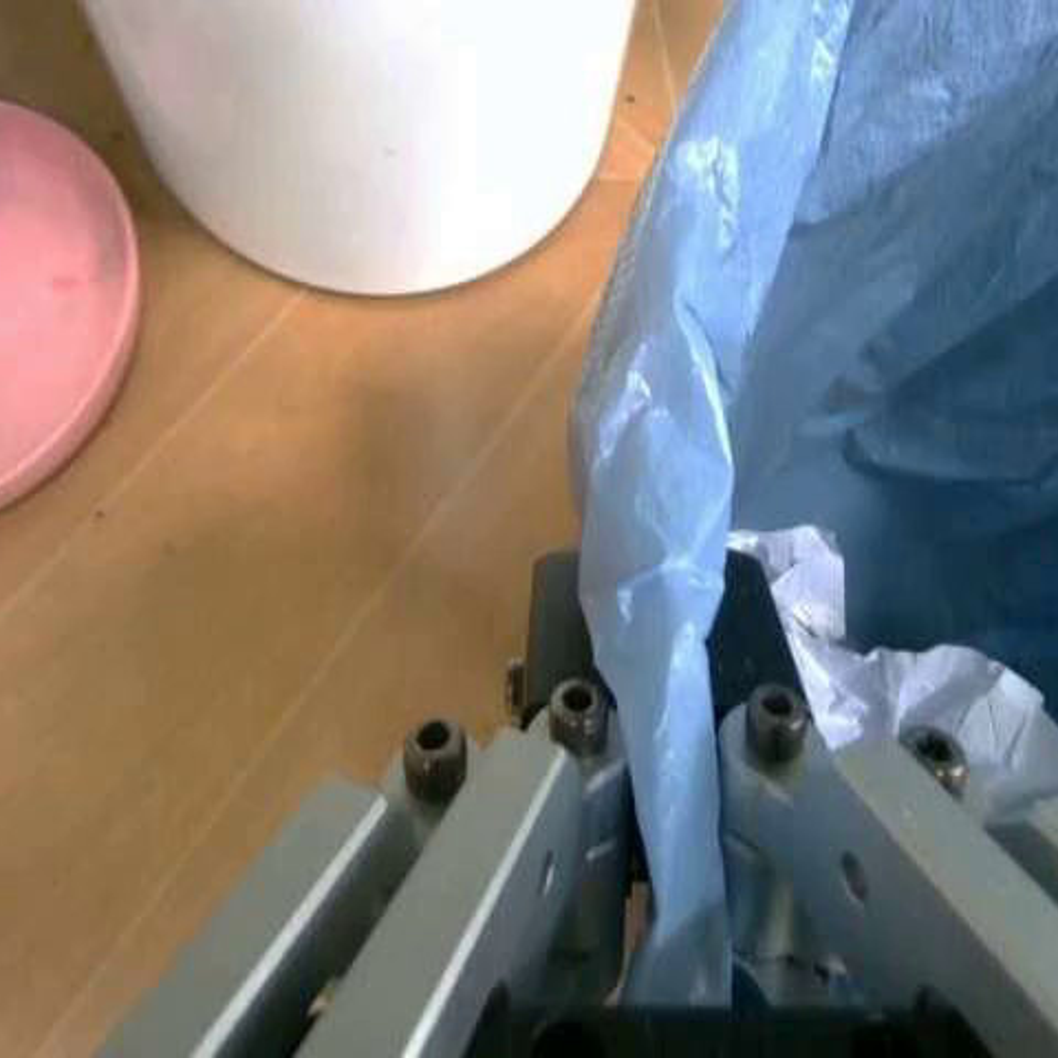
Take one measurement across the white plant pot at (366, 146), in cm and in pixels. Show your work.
True span ≈ 27.8 cm
Edges: (148, 146), (600, 146)
Apparent span = 600 - 148 = 452 px
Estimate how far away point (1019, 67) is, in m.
0.153
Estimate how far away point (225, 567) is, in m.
0.403
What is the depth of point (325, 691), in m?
0.394
